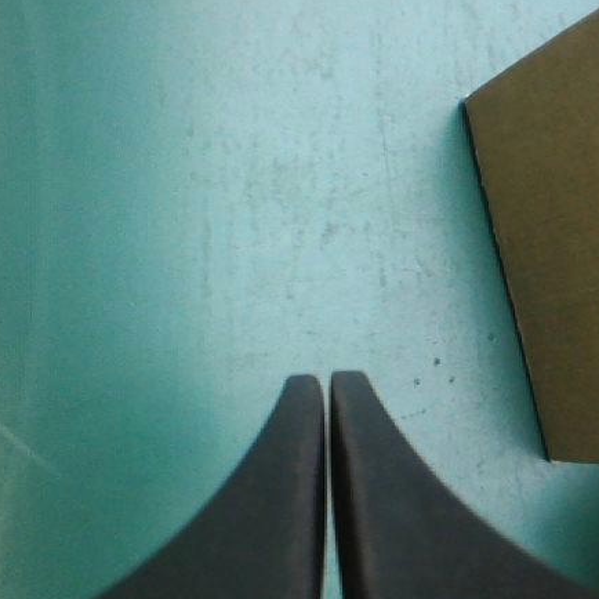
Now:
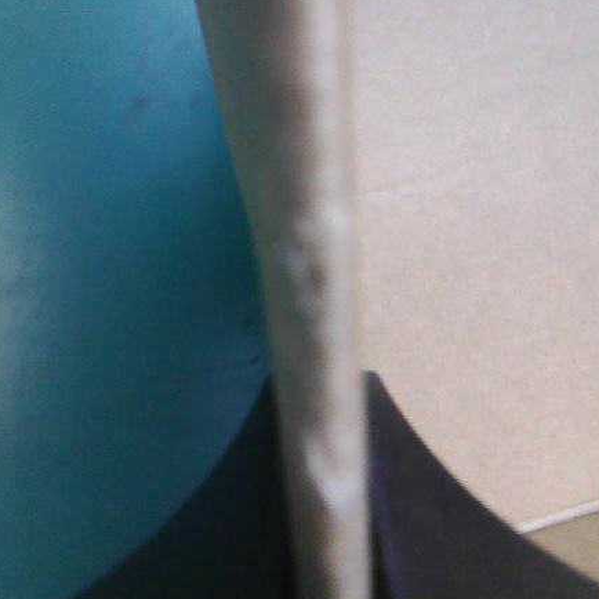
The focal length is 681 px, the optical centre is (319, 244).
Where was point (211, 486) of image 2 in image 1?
on the gripper
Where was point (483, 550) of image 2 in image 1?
on the gripper
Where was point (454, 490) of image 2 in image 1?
on the gripper
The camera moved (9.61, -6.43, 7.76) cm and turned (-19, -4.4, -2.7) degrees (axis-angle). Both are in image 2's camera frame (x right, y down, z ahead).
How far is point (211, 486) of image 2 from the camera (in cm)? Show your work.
Same point in image 1: it moves with the camera, so can't triangulate
Depth by eye ≈ 8.3 cm
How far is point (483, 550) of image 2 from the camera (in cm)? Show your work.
Same point in image 1: it moves with the camera, so can't triangulate
Depth by eye ≈ 6.7 cm
